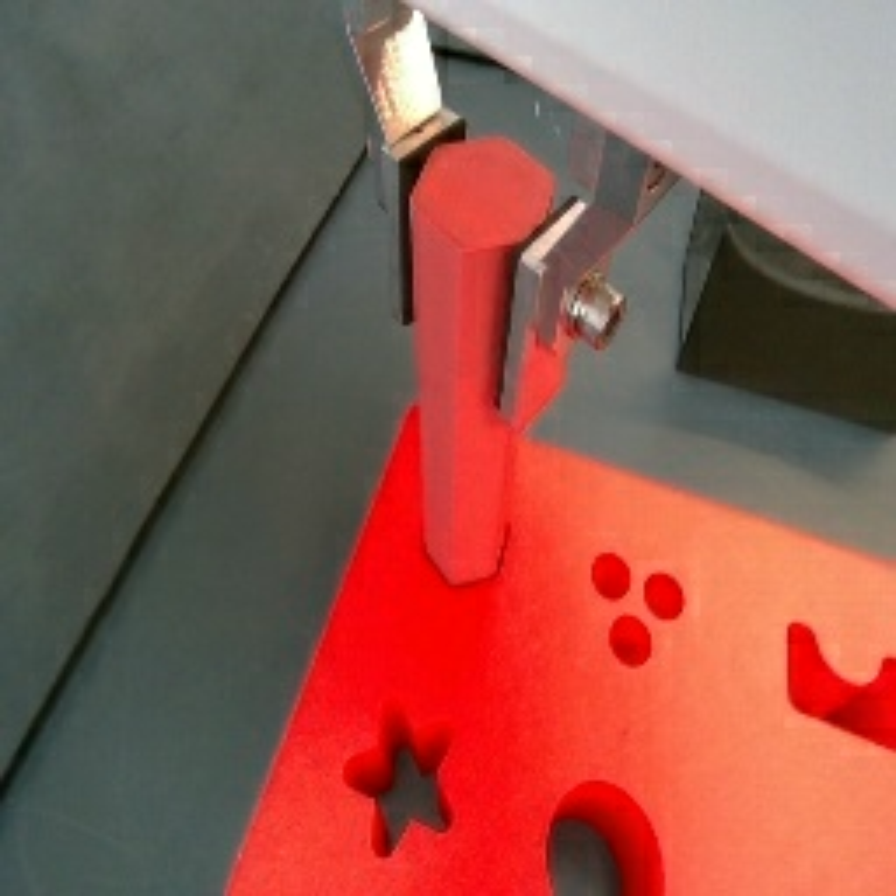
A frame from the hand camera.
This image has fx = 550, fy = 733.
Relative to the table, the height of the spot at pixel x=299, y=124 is 3.4cm.
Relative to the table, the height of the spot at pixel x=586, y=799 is 3.2cm.
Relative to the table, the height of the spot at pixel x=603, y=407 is 0.0cm.
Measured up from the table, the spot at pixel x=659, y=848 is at 4.9cm.
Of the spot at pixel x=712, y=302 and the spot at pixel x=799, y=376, the spot at pixel x=712, y=302 is higher.
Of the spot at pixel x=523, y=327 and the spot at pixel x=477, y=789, the spot at pixel x=477, y=789 is lower.
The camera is 24.0cm above the table.
